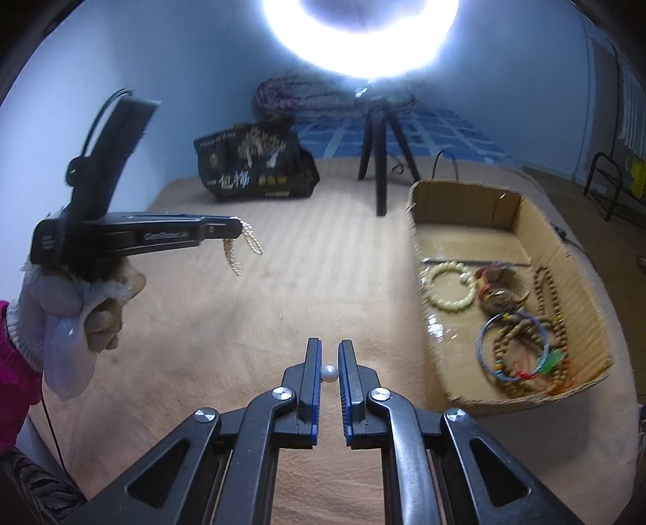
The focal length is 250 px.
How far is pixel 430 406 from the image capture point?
15.3 cm

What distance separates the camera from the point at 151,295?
0.996ft

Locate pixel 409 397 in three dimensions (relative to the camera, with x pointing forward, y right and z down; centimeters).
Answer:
(17.3, 6.6, 9.3)

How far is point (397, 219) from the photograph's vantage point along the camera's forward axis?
336mm

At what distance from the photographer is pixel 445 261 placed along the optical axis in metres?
0.257

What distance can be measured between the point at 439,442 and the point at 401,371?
5.29 inches

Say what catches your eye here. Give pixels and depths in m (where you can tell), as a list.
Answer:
- black tripod (377,153): 0.320 m
- open cardboard box (420,258)
- black printed bag (254,170): 0.399 m
- necklace (230,254)
- single white pearl (329,372)

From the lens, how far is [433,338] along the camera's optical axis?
0.457ft

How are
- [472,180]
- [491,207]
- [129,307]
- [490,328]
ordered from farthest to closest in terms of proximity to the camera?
[472,180], [129,307], [491,207], [490,328]

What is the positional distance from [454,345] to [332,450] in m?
0.133

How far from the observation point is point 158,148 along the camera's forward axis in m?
0.531

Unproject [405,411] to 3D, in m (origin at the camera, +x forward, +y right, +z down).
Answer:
(0.068, 0.026, 0.042)

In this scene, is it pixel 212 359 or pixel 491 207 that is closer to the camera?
pixel 212 359

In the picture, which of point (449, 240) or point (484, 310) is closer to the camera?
point (484, 310)

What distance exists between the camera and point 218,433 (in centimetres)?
6.0

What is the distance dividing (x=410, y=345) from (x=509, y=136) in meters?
1.792

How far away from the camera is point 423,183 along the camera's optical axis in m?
0.274

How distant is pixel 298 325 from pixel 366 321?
6.6cm
